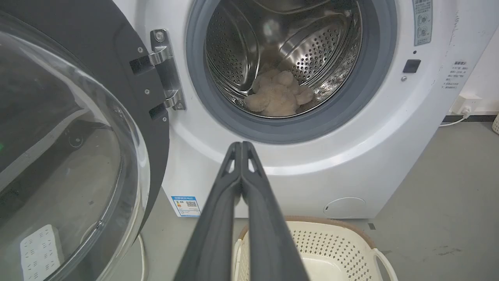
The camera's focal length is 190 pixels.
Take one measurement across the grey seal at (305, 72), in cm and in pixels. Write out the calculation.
Physical span ≈ 33.4 cm
Edges: (189, 72), (387, 72)
Apparent span = 387 − 189 = 198 px
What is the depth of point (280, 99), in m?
0.588
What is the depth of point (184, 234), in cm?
57.7
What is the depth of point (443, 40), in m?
0.267
